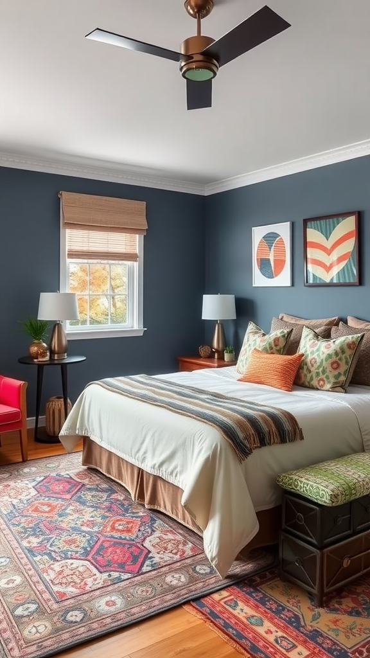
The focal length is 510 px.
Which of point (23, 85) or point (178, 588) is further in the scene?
point (23, 85)

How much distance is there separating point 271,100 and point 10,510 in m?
3.18

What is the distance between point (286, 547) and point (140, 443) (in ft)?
3.53

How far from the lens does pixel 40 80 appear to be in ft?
10.0

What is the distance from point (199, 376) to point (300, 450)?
1.56 metres

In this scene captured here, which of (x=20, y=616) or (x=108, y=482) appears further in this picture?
(x=108, y=482)

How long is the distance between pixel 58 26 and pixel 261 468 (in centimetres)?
240

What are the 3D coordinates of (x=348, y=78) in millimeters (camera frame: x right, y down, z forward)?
(978, -1496, 3035)

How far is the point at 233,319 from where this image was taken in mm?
5781

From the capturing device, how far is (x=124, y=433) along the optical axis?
3316 mm

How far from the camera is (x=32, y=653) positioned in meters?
1.95

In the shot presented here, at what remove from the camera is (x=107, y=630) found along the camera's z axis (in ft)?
6.82

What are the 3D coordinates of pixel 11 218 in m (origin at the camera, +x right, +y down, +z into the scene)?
(-1.65, -1.05, 4.83)

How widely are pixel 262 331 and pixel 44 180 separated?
2.59m

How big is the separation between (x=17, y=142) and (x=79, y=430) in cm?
252

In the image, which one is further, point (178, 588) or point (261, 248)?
point (261, 248)

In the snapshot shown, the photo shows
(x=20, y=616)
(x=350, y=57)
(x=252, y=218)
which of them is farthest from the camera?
(x=252, y=218)

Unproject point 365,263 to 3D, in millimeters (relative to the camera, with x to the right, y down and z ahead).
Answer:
(1567, -573, 4414)

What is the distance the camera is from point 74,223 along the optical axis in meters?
5.13

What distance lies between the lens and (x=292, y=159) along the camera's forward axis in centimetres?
488

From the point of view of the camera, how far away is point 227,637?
6.72 ft

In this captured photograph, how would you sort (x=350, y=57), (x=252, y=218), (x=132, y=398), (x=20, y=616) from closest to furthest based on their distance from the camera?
(x=20, y=616) → (x=350, y=57) → (x=132, y=398) → (x=252, y=218)

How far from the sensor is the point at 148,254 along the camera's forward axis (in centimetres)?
573
